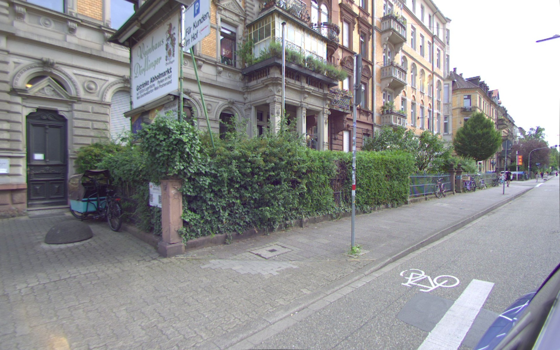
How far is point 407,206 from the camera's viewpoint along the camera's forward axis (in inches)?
451

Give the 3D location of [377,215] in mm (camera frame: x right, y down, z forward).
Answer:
(3228, 1332, 9249)

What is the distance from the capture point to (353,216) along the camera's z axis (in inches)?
346

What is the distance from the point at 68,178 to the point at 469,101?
65.3 meters

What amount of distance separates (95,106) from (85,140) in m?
1.13

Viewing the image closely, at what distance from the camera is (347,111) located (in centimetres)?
1844

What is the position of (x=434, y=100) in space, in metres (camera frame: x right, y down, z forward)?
(18.13, -7.84, 33.23)

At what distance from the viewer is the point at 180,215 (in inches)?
197

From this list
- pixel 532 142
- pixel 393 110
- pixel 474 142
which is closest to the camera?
pixel 393 110

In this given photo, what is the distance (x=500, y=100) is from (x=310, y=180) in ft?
267

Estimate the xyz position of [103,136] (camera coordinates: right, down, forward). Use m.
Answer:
(-5.66, -1.09, 9.46)

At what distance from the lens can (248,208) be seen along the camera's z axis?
6.21m

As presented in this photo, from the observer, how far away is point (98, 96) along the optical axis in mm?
9508

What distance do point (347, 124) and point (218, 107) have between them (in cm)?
926

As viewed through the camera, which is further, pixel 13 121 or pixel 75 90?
pixel 75 90

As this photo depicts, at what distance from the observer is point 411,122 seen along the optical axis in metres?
28.6

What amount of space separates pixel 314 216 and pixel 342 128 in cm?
1203

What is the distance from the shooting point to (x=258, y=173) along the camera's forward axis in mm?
6310

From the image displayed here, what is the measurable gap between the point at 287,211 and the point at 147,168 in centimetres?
348

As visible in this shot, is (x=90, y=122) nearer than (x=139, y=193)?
No

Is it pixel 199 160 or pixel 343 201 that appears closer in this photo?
pixel 199 160

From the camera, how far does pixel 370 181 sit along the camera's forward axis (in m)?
9.89

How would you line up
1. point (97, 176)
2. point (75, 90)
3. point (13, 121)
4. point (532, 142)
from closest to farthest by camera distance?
1. point (97, 176)
2. point (13, 121)
3. point (75, 90)
4. point (532, 142)
